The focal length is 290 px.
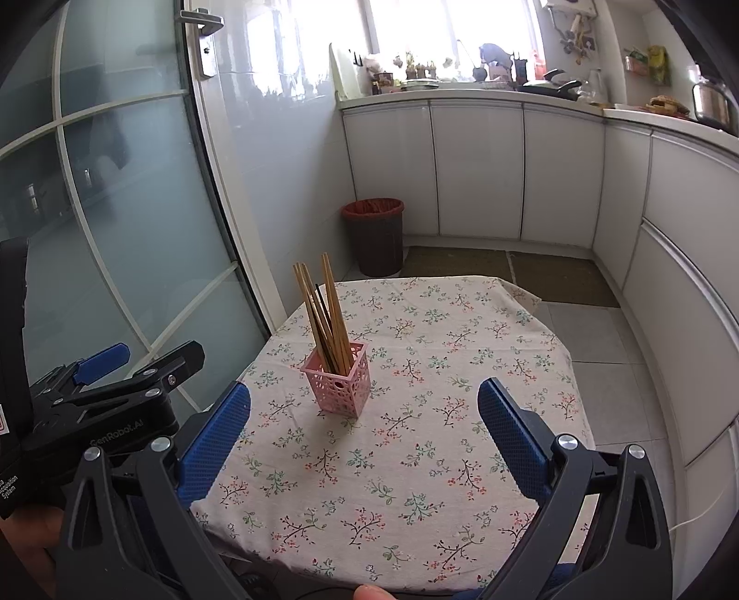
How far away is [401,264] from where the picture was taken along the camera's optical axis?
1283 mm

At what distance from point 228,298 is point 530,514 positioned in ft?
2.058

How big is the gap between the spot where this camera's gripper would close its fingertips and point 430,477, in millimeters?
291

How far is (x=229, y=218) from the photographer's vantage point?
0.485 metres

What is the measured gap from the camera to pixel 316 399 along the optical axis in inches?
18.29

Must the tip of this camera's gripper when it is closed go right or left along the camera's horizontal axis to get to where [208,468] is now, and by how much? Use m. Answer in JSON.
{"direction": "left", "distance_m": 0.053}

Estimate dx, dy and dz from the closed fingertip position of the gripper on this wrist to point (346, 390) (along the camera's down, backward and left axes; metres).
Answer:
(0.083, -0.259, 0.027)

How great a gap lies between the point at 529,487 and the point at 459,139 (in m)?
1.259

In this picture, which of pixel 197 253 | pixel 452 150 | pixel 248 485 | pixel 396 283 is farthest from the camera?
pixel 452 150

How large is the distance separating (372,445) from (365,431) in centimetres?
2.7

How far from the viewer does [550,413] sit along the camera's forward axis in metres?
0.356

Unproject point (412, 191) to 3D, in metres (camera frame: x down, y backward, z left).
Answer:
(-0.527, -1.230, -0.223)

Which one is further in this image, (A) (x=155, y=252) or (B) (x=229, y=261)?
(B) (x=229, y=261)

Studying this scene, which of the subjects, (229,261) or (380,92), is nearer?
(229,261)

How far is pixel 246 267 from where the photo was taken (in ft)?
1.800

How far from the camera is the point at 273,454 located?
383 millimetres

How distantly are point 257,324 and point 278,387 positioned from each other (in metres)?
0.186

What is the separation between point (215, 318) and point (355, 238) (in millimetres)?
797

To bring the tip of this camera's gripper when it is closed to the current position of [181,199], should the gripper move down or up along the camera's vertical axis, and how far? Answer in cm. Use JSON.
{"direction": "up", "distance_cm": 21.7}

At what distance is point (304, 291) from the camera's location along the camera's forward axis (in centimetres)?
41.5

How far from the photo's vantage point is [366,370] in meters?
0.441

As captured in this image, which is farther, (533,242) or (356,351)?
(533,242)

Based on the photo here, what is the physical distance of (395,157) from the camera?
3.778 ft

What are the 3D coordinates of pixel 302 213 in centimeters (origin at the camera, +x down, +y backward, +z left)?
(-32.1, -93.4, 21.3)

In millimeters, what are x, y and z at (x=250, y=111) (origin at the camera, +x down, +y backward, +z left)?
(-532, -600, 313)

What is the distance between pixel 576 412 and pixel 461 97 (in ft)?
3.788

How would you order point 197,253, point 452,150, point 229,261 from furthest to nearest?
point 452,150 > point 229,261 > point 197,253
